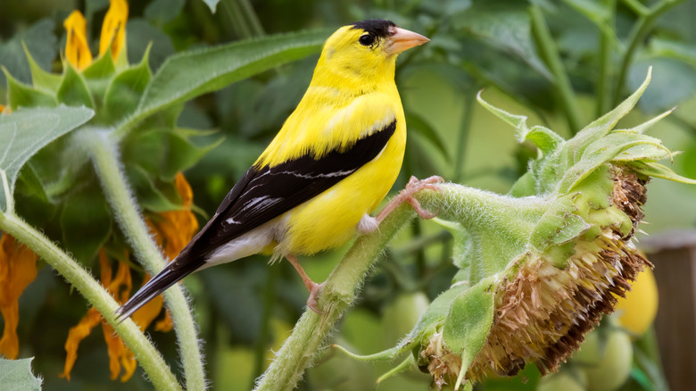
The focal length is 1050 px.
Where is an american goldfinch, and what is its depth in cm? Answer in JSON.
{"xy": [315, 164], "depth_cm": 30.5}
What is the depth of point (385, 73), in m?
0.341
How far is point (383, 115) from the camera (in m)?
0.315
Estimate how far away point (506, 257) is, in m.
0.280
